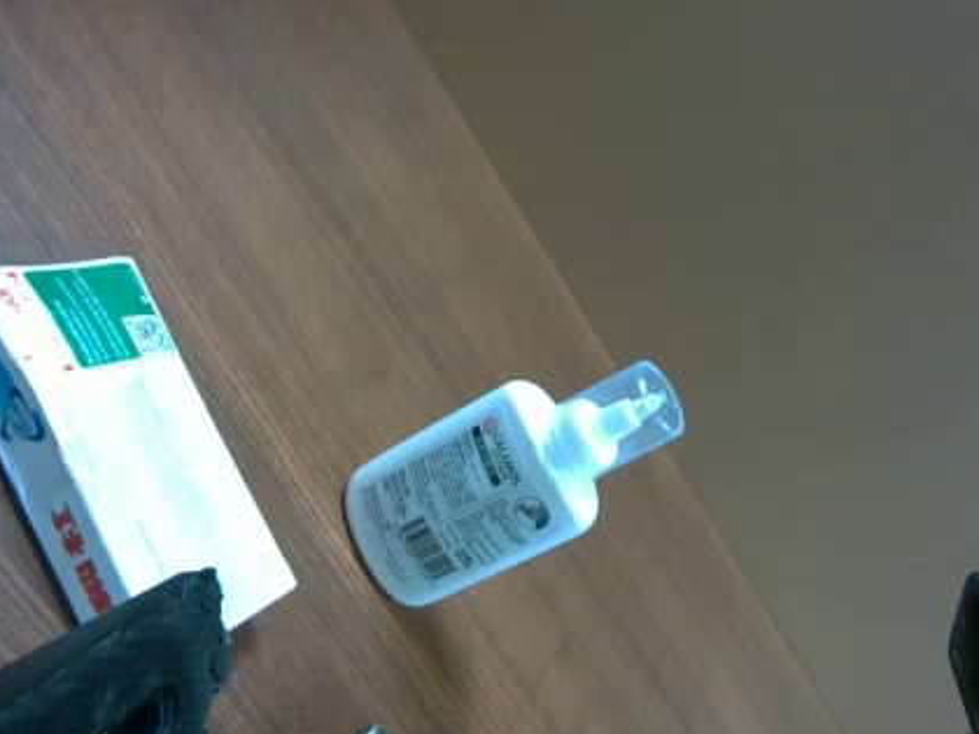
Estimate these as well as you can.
How far sideways must you move the gripper to be aligned with the white box at (50, 332), in millimeters?
152 mm to the left.
Along the approach axis, how far is the white box at (50, 332) ahead of the jaws, in millimeters?
Approximately 118 mm.
